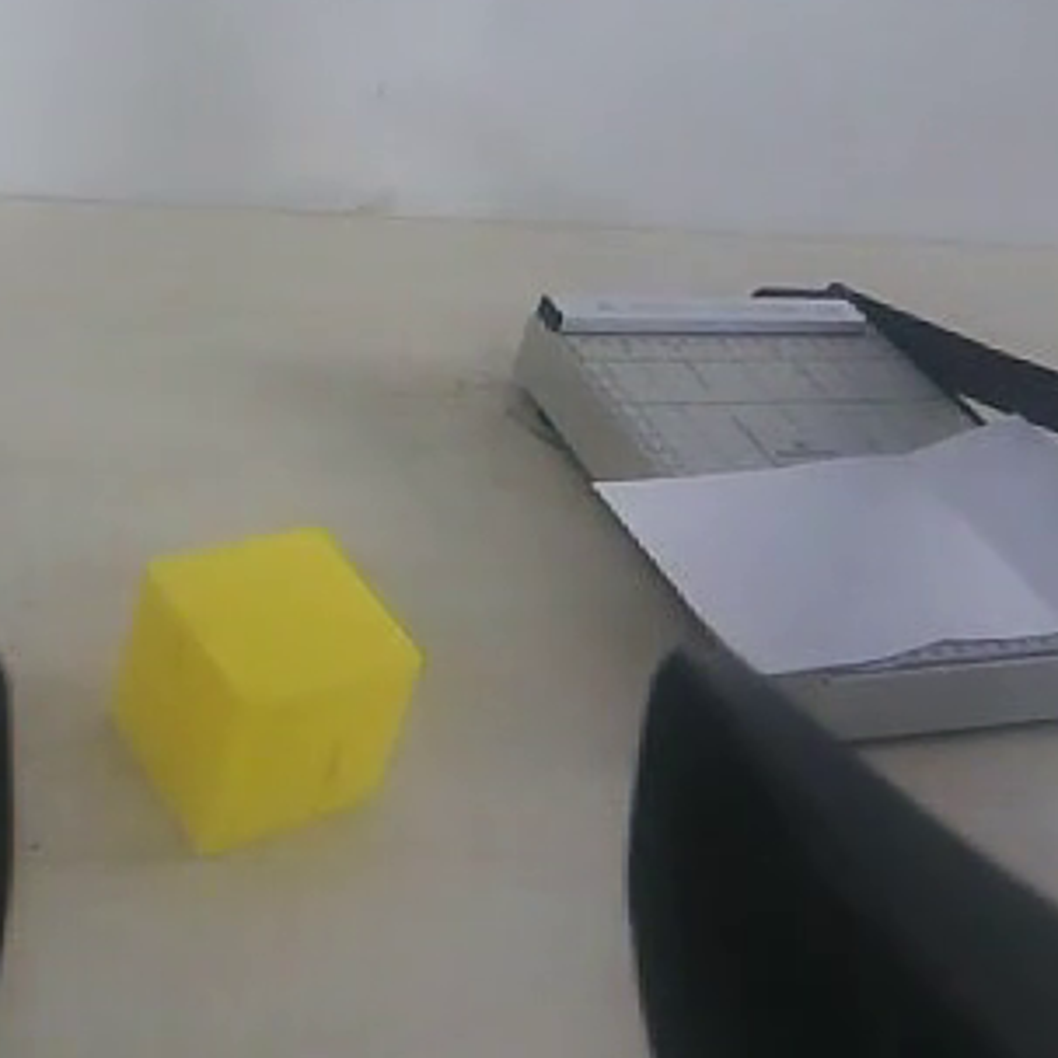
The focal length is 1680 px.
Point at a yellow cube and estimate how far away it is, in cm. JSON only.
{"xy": [267, 679], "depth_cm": 45.5}
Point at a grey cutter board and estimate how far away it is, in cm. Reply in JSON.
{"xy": [686, 382], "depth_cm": 69.2}
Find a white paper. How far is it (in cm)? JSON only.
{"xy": [979, 535], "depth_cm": 64.6}
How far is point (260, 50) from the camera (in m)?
0.760
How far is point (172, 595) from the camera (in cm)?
47.4
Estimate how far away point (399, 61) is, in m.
0.787
